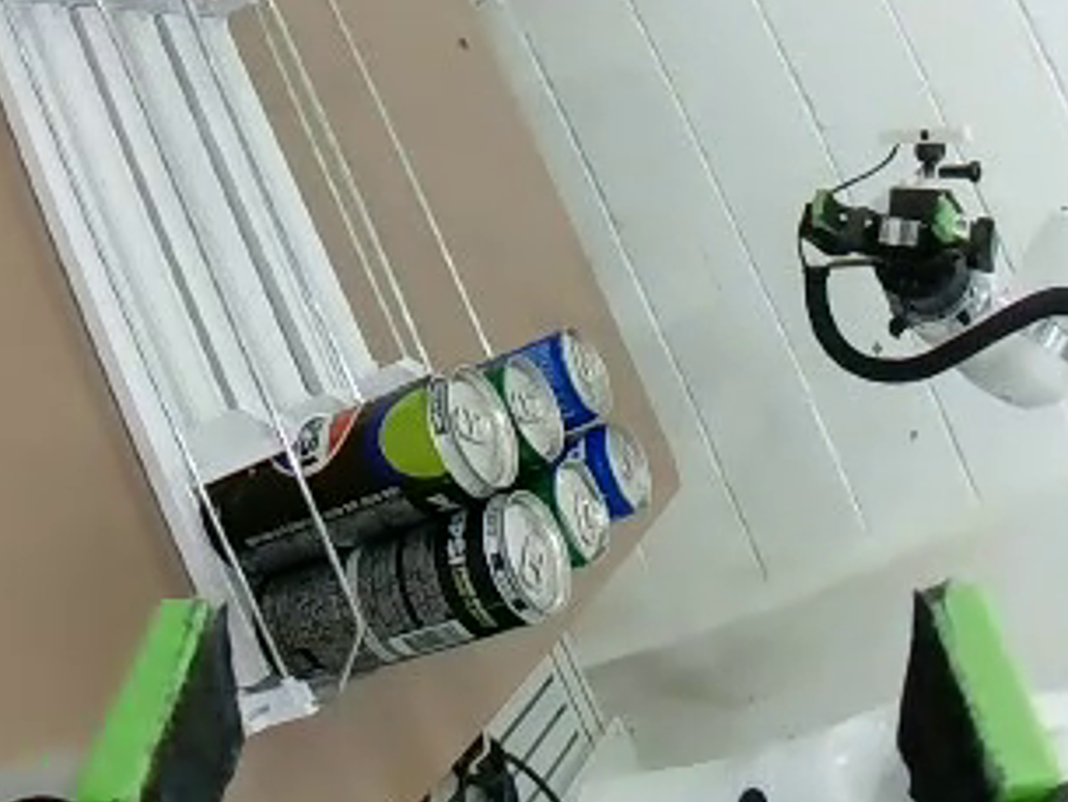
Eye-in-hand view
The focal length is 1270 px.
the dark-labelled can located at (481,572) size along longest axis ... 13.1 cm
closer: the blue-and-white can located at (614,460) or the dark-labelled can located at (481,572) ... The dark-labelled can
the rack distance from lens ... 65.7 cm
